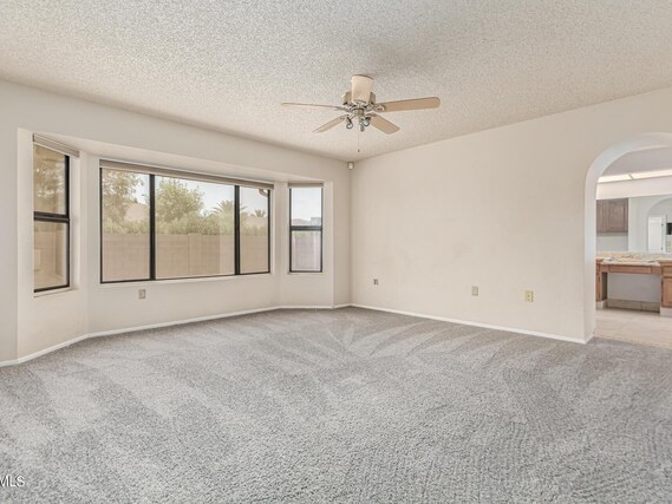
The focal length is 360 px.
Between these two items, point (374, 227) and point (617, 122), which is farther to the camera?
point (374, 227)

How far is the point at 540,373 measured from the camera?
10.2 ft

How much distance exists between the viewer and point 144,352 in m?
3.57

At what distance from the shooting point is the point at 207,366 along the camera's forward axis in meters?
3.18

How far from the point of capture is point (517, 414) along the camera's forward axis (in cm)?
236

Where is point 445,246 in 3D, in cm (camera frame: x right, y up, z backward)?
(155, 8, -521)

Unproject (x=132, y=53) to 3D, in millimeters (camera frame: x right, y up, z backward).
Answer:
(-1569, 1528, -2703)

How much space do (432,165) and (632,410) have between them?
12.1ft

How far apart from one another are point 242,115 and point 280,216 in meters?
2.20

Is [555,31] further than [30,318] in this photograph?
No

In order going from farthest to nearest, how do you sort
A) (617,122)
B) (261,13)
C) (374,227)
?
(374,227), (617,122), (261,13)

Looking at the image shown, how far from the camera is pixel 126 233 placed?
14.7 feet

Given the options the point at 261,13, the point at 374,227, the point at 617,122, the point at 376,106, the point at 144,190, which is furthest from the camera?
the point at 374,227

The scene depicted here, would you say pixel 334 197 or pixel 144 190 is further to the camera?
pixel 334 197

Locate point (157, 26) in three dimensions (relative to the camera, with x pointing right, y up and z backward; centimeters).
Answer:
(-122, 153, -239)

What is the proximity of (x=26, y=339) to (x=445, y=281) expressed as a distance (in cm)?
489

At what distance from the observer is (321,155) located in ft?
19.1

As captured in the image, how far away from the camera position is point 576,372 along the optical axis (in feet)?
10.3

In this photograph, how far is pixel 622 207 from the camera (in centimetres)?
680

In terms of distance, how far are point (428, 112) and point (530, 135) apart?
1328mm

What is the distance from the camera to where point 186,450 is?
187cm

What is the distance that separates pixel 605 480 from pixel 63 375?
3701 mm

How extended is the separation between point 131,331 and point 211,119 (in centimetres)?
278
